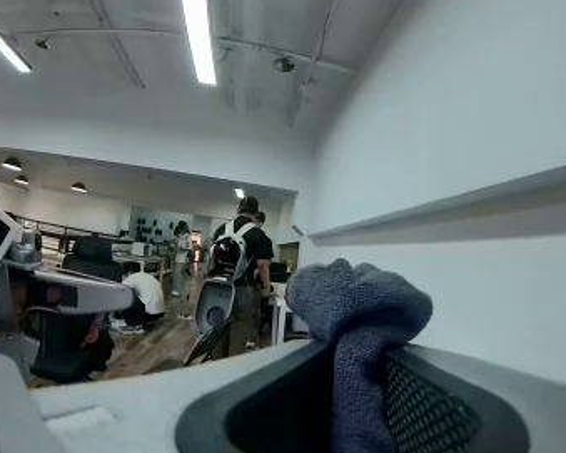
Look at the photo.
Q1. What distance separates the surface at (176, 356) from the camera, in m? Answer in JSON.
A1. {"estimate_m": 2.478}

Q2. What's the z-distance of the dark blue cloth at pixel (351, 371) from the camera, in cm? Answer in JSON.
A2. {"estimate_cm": 9.0}

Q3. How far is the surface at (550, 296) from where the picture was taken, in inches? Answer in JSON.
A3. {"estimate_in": 17.8}

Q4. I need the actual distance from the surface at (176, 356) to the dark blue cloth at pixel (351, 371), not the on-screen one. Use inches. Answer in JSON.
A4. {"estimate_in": 115.4}

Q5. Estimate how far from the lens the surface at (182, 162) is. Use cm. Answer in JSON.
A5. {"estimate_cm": 349.4}

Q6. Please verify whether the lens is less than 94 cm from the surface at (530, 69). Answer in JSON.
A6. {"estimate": true}

